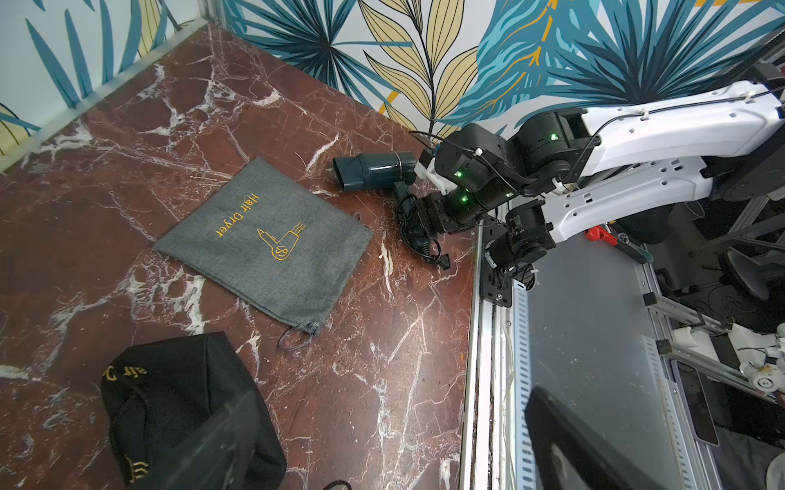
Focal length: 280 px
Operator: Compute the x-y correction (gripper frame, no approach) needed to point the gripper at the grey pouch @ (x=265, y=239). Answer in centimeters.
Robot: In the tool frame, pointing the fingers straight at the grey pouch @ (x=265, y=239) calls for a shift of 20.1 cm to the left and 10.4 cm down.
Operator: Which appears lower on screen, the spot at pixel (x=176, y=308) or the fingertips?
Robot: In the picture, the fingertips appear lower than the spot at pixel (x=176, y=308).
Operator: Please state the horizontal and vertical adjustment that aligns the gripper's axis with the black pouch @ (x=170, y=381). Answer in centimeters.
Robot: To center the black pouch @ (x=170, y=381) on the tool axis, the gripper moves 20.2 cm to the left and 13.1 cm down.
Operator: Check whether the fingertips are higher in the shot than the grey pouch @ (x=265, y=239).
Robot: No.
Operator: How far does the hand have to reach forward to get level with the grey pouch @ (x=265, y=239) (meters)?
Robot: Along the gripper's pointing direction, the grey pouch @ (x=265, y=239) lies ahead of the fingertips by 0.334 m.
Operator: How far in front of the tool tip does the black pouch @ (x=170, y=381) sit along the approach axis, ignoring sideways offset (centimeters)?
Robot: Only counting the approach direction, the black pouch @ (x=170, y=381) is forward of the fingertip plane by 10.8 cm.
